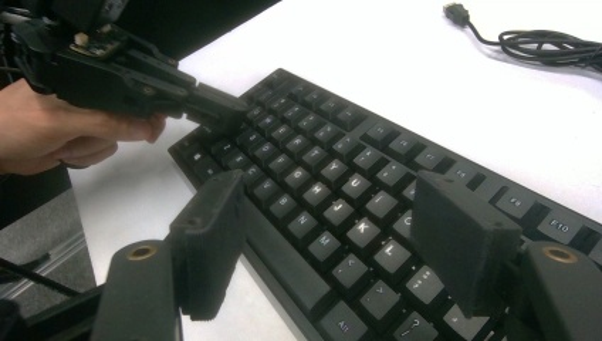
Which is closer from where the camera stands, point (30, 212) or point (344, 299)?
point (344, 299)

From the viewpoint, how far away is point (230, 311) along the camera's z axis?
0.173 meters

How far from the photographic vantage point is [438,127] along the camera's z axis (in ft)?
0.722

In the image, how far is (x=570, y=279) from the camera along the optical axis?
0.056 m

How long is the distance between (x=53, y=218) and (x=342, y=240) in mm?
1451

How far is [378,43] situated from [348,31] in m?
0.046

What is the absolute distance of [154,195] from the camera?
0.250 m

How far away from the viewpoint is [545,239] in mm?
135

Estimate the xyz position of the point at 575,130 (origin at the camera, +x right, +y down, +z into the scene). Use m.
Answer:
(0.170, -0.025, 0.190)

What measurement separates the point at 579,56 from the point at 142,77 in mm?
296

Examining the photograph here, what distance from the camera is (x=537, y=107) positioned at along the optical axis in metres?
0.208

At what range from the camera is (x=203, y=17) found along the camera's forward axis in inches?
18.49

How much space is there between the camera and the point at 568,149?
18.3cm

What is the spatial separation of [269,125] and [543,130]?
0.603 feet

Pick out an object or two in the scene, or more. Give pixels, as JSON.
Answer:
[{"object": "coiled cable", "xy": [540, 43]}]

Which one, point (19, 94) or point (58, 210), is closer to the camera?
point (19, 94)

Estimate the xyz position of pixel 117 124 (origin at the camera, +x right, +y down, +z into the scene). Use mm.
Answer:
(-126, -32, 211)

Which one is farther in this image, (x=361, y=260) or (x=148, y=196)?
(x=148, y=196)
